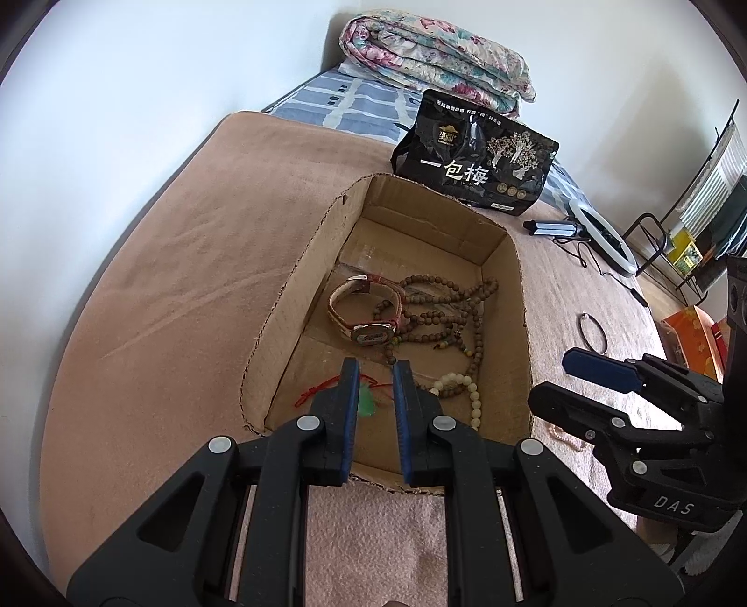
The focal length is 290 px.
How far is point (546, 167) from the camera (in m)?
0.363
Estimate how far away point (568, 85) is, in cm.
99.4
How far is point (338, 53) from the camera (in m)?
0.867
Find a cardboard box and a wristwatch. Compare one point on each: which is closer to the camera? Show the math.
Cardboard box: at (390, 226), depth ≈ 31.6 cm
Wristwatch: at (367, 334), depth ≈ 21.6 cm
Depths: 21.6 < 31.6
Closer to the camera: wristwatch
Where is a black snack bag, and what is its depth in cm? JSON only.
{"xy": [460, 148], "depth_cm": 33.9}
